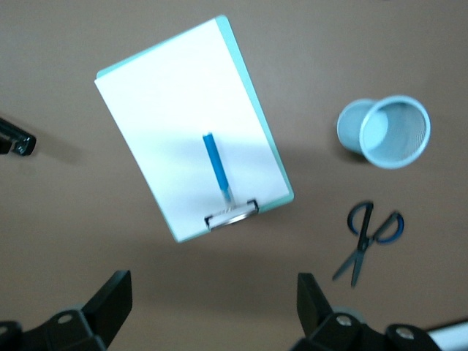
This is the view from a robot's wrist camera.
horizontal and vertical end effector correction for the blue marker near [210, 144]: Left 27 mm and up 77 mm
end effector to the blue marker axial: 297 mm
